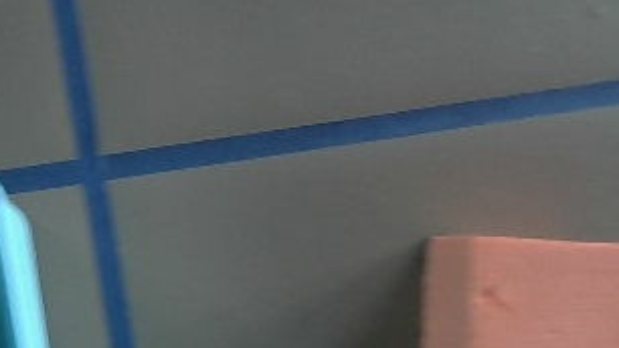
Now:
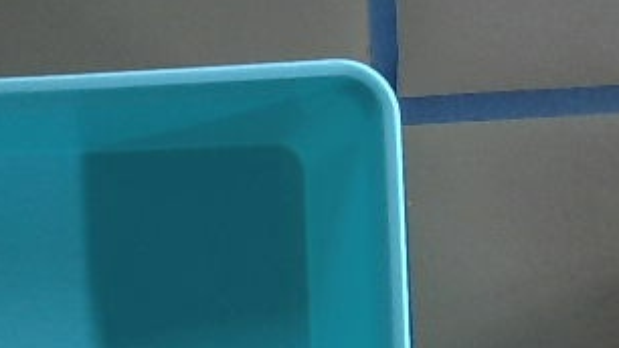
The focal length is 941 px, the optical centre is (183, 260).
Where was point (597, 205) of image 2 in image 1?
[291, 236]
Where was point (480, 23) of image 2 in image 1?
[170, 84]
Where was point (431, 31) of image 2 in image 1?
[127, 95]
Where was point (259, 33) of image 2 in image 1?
out of view
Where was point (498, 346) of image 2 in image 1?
out of view
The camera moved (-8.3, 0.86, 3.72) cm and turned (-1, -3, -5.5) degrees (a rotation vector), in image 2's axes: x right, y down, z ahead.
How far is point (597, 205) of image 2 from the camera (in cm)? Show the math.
In image 1: (291, 236)
Lens distortion: small
Without the rotation = (291, 236) rotated by (1, 3, 5.5) degrees = (344, 232)
Parallax in x = 344 - 597 = -253 px
Pixels from centre = 344 - 183 = 161 px
Depth = (focal length * move right - pixels from centre * move ahead) / parallax = (941 * (-8.3) - 161 * 3.72) / (-253) = (-7810.3 - 598.92) / (-253) = -8409.22 / (-253) = 33.2 cm
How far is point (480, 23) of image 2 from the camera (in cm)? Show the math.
In image 1: (170, 84)
Lens distortion: small
Without the rotation = (170, 84) rotated by (1, 3, 5.5) degrees = (237, 69)
Parallax in x = 237 - 480 = -243 px
Pixels from centre = 237 - 183 = 54 px
Depth = (focal length * move right - pixels from centre * move ahead) / parallax = (941 * (-8.3) - 54 * 3.72) / (-243) = (-7810.3 - 200.88) / (-243) = -8011.18 / (-243) = 33.0 cm
